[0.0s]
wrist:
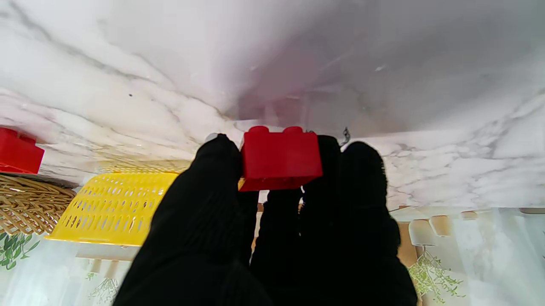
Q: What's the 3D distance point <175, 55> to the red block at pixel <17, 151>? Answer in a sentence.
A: Taking depth into account, point <175, 55> and the red block at pixel <17, 151> are 15.7 cm apart.
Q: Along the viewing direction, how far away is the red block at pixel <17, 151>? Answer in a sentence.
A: The red block at pixel <17, 151> sits 15.1 cm from the camera.
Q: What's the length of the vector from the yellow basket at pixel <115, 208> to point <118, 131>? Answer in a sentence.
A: Taking depth into account, the yellow basket at pixel <115, 208> and point <118, 131> are 9.6 cm apart.
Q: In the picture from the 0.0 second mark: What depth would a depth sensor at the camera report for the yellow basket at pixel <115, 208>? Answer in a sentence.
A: Seen from the camera, the yellow basket at pixel <115, 208> lies at a depth of 20.4 cm.
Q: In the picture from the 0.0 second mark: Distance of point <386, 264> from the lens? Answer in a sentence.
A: Point <386, 264> sits 8.1 cm from the camera.
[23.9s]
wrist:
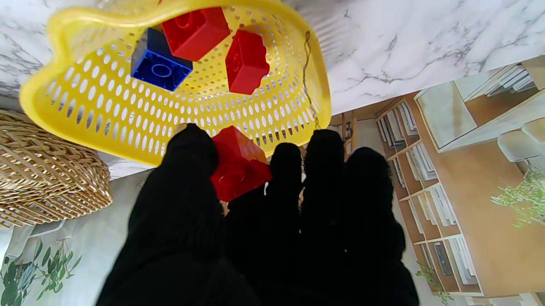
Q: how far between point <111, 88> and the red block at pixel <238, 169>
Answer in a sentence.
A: A straight line from point <111, 88> to the red block at pixel <238, 169> would be 12.8 cm long.
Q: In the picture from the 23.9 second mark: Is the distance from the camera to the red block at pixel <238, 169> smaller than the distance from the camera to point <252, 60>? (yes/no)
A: yes
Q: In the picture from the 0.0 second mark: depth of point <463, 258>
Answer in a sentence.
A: Point <463, 258> is at a depth of 64.9 cm.
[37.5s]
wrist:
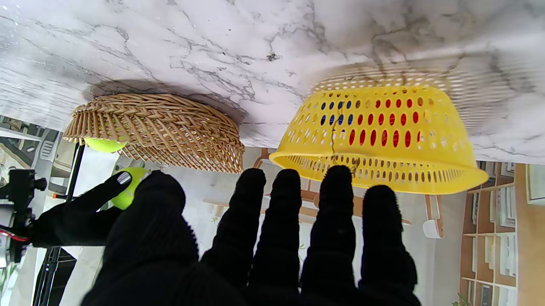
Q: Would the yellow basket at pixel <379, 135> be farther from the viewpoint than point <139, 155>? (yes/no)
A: no
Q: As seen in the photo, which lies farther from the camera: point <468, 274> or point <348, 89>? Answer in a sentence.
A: Between point <468, 274> and point <348, 89>, the greater distance from the camera belongs to point <468, 274>.
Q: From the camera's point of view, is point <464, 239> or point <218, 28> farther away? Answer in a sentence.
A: Of point <218, 28> and point <464, 239>, the one sitting further away is point <464, 239>.
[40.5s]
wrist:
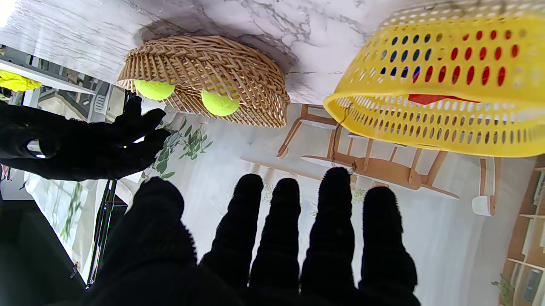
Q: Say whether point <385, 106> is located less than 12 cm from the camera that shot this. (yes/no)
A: no
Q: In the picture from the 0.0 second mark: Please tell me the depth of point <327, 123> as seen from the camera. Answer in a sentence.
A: From where the picture was taken, point <327, 123> is about 12.0 cm away.
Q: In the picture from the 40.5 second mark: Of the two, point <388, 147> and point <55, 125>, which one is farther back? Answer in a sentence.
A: Of point <388, 147> and point <55, 125>, the camera is farther from point <388, 147>.
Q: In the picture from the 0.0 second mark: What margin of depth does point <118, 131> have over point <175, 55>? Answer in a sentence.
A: Seen from the camera, point <118, 131> lies further off than point <175, 55> by about 6.4 cm.
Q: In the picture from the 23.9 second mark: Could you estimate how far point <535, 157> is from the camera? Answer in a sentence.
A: Seen from the camera, point <535, 157> lies at a depth of 53.0 cm.
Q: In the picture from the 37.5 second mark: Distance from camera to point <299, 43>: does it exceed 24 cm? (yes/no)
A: no
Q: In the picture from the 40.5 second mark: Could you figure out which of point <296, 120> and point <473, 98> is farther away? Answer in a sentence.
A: Comparing point <296, 120> with point <473, 98>, the object at greater depth is point <296, 120>.
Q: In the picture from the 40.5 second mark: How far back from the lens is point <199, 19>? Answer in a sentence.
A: The z-distance from the camera to point <199, 19> is 25.4 cm.
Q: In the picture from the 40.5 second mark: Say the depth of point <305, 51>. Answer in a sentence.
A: The distance from the camera to point <305, 51> comes out to 26.5 cm.
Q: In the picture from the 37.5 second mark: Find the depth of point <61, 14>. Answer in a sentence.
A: From where the picture was taken, point <61, 14> is about 17.0 cm away.
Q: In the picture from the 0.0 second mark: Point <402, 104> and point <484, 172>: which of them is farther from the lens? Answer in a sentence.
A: Given point <402, 104> and point <484, 172>, the farther one from the lens is point <484, 172>.
